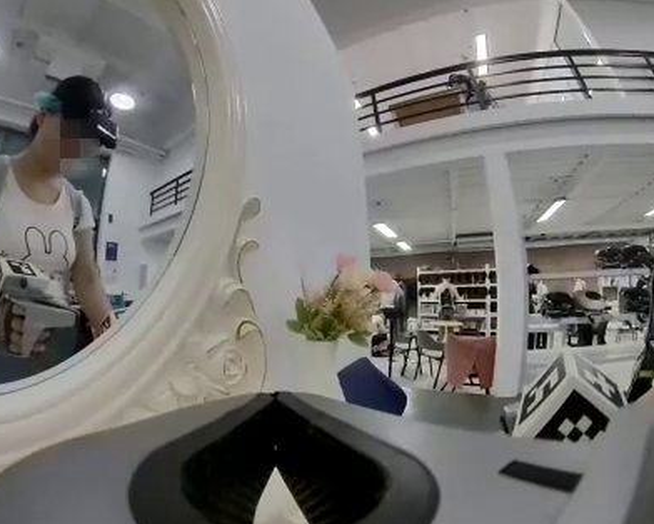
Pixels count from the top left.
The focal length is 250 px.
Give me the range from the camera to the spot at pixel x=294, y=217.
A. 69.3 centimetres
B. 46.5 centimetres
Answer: B
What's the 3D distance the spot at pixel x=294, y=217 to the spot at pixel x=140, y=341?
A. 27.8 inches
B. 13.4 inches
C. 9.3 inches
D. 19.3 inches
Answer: B
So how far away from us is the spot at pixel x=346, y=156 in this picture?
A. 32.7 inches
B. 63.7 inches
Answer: A
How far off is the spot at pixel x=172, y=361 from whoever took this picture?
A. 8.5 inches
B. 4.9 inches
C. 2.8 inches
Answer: A
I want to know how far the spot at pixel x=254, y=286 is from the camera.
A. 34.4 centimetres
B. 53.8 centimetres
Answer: A
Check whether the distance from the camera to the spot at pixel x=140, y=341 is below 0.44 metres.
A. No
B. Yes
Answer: B
